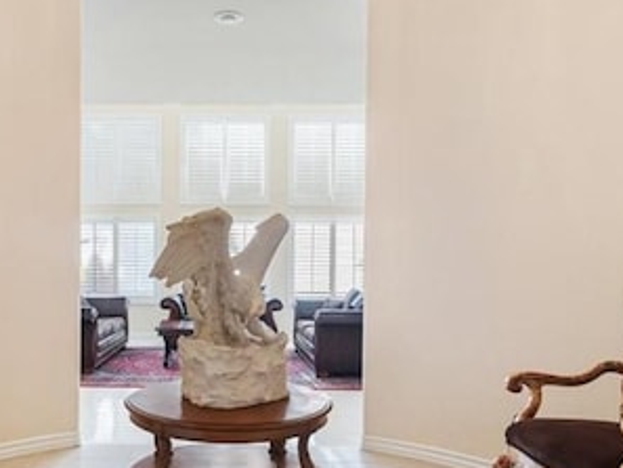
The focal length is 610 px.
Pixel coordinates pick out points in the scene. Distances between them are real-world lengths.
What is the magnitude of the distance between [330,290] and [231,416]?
6648mm

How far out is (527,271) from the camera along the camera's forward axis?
332 cm

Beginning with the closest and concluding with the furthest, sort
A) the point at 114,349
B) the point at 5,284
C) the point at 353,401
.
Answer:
1. the point at 5,284
2. the point at 353,401
3. the point at 114,349

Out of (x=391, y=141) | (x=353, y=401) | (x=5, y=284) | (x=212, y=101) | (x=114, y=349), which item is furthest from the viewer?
(x=212, y=101)

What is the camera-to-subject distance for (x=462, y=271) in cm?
355

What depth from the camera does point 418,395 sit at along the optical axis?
12.0ft

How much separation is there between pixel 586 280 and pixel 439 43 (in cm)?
153

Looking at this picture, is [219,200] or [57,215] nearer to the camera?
[57,215]

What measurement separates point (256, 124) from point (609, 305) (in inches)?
249

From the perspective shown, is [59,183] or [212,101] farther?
[212,101]

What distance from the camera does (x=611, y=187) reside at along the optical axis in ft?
9.85

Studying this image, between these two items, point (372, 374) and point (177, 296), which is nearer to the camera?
point (372, 374)

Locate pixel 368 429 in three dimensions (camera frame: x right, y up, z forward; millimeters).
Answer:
(334, -1216, 3781)

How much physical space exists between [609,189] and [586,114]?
372mm

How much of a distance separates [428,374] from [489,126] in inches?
55.3

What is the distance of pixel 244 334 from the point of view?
2246 mm

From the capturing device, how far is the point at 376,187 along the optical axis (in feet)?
12.7

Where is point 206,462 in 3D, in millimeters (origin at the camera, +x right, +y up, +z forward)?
(-419, -911, 2316)

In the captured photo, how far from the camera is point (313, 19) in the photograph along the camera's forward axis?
501 cm

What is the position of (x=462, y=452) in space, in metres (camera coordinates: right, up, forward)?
(0.83, -1.23, 3.49)

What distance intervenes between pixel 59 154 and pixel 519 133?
253cm

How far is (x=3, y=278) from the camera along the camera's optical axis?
10.6 ft

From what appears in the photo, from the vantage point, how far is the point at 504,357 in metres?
3.39
